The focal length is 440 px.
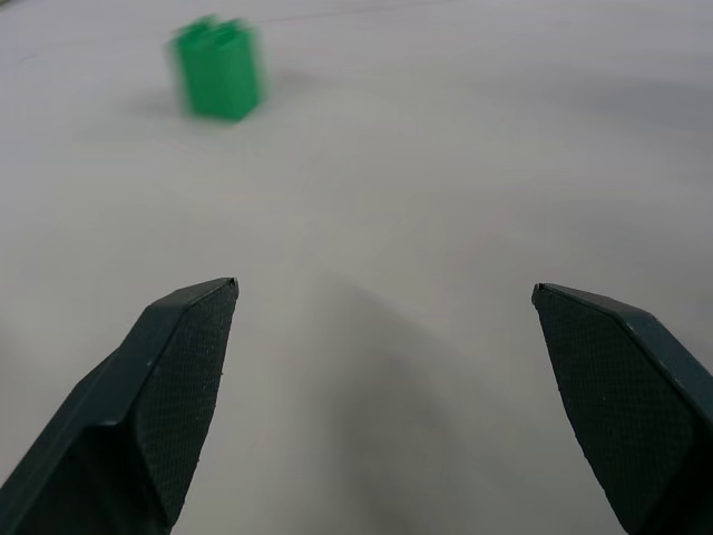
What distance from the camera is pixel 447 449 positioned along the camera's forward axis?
107 mm

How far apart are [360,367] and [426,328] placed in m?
0.025

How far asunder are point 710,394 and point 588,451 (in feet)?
0.082

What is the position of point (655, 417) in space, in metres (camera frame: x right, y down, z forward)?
(0.043, 0.022, 0.063)

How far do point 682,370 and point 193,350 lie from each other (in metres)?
0.076

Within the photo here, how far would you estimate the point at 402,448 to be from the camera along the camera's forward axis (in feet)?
0.360

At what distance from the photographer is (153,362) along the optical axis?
0.205 ft

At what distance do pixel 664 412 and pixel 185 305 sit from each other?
0.075 metres

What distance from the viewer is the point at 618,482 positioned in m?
0.070

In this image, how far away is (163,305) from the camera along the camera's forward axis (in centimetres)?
7.5

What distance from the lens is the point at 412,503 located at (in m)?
0.098

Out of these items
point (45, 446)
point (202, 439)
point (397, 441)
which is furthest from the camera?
point (397, 441)

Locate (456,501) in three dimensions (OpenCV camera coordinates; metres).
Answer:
(0.022, 0.051, 0.096)

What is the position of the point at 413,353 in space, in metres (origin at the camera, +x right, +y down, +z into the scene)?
(0.017, 0.025, 0.130)

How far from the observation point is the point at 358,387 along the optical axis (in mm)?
123

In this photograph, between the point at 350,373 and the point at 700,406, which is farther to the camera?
the point at 350,373

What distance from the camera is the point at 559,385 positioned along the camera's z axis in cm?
9.0

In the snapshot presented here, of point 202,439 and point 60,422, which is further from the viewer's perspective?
point 202,439

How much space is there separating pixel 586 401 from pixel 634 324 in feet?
0.057

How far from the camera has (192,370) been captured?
0.244ft

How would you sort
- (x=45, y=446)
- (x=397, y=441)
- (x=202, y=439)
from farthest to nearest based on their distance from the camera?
1. (x=397, y=441)
2. (x=202, y=439)
3. (x=45, y=446)

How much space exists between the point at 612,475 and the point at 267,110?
0.233 metres

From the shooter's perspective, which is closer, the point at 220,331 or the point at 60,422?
the point at 60,422
